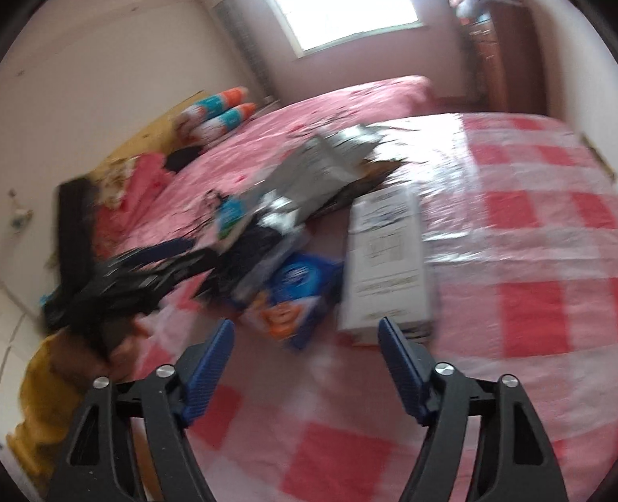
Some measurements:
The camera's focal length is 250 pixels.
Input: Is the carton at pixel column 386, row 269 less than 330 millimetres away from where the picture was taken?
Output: Yep.
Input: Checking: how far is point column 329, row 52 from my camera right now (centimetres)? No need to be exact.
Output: Around 199 centimetres.
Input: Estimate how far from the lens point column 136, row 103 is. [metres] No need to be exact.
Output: Around 1.59 metres.
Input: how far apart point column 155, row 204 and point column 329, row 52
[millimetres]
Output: Around 2295 millimetres.
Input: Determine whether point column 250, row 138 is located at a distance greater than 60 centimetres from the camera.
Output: Yep.
